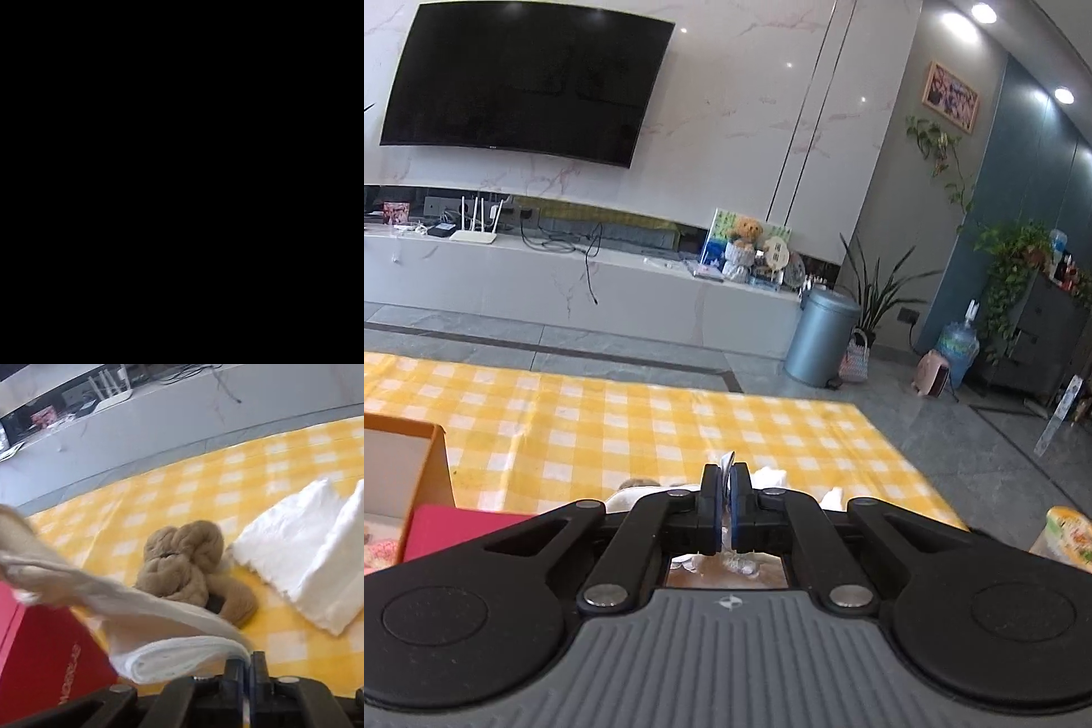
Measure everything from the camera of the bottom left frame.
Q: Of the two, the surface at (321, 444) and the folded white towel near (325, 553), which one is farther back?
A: The surface at (321, 444).
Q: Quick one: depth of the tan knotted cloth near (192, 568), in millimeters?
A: 324 mm.
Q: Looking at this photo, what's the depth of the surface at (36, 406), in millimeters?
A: 1963 mm.
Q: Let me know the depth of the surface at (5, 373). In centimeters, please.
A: 174.3 cm.
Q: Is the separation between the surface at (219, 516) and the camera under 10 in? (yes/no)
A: No.
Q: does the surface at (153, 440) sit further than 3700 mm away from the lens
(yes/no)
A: No.
